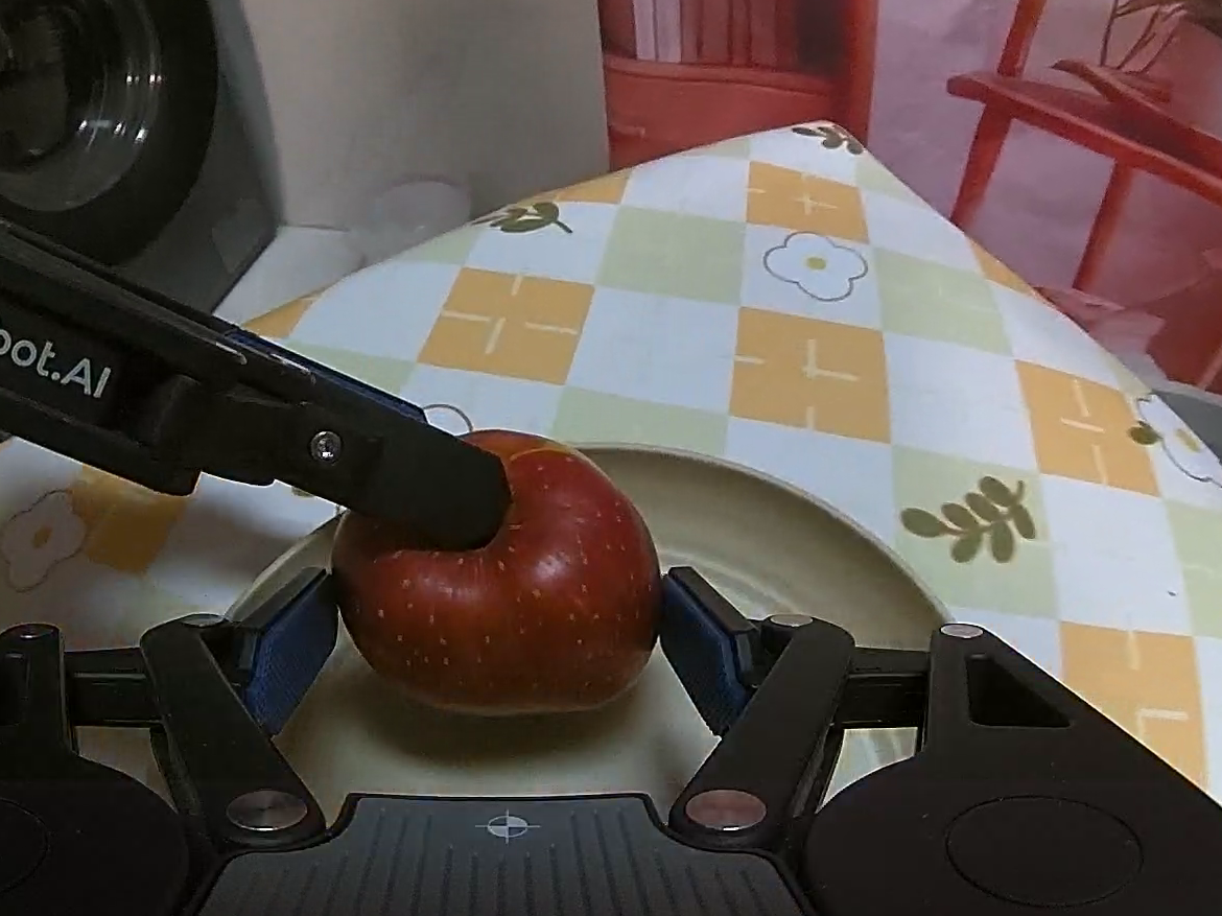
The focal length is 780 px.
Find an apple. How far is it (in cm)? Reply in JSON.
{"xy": [514, 610], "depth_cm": 11.9}
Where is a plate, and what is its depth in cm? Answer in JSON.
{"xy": [796, 537], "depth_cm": 18.5}
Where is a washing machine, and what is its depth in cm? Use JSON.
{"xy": [54, 88], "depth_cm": 91.1}
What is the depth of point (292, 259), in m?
1.219
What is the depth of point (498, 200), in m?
1.087
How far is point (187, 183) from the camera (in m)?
0.975
